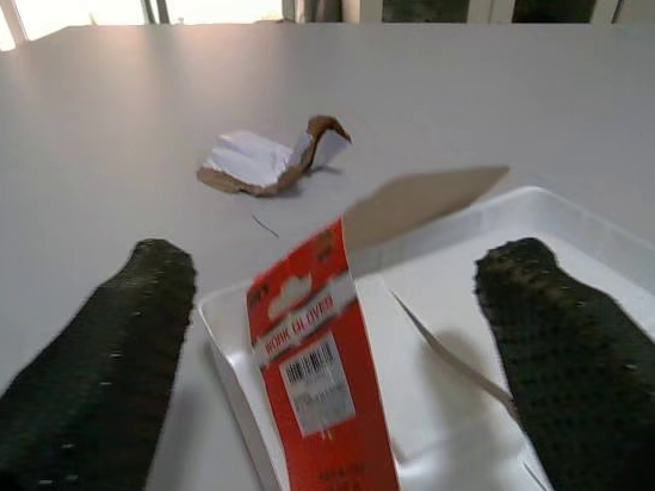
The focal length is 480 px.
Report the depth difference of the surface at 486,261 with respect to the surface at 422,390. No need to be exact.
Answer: That's about -5 cm.
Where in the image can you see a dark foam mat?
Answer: I'd need a view that shows the dark foam mat, and this one doesn't.
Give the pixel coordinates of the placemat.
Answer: I can't see the placemat here.
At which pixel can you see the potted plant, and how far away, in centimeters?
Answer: No potted plant in view, so I can't say.
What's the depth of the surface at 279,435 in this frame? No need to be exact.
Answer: Depth: 14 cm.
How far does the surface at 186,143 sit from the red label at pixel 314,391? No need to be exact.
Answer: ~23 cm
